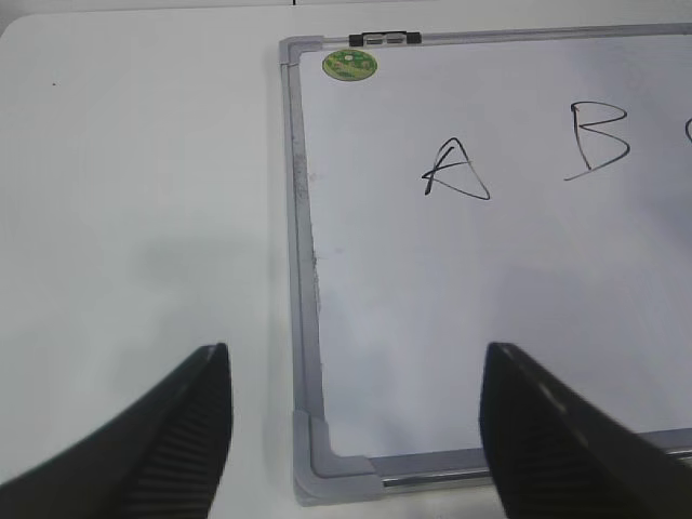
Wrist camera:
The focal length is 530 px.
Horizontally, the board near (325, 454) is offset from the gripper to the left.
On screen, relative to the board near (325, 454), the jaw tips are higher.
